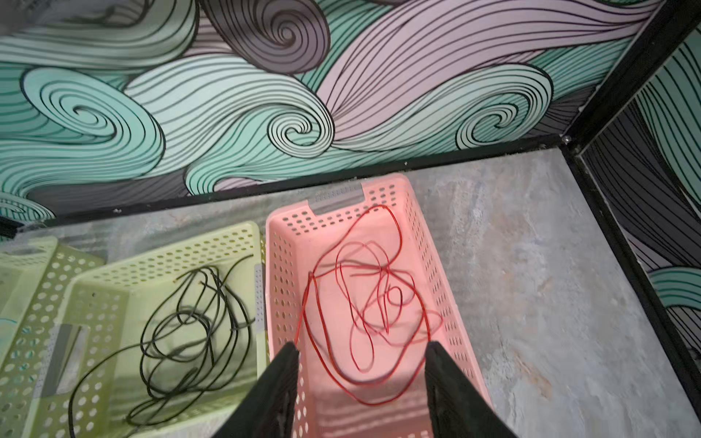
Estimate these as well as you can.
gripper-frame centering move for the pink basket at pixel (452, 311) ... right: 105 mm and down: 124 mm
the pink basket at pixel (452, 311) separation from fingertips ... 215 mm
